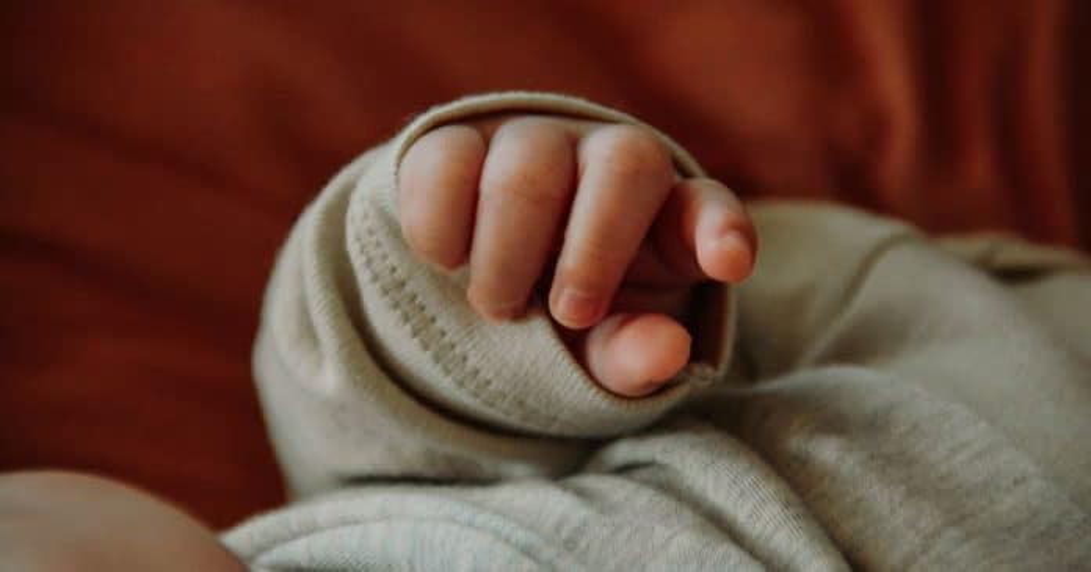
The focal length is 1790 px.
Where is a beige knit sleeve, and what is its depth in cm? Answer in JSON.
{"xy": [424, 347], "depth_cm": 25.5}
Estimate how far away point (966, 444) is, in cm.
25.5
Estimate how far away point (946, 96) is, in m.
0.353
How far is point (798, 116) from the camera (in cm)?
34.3
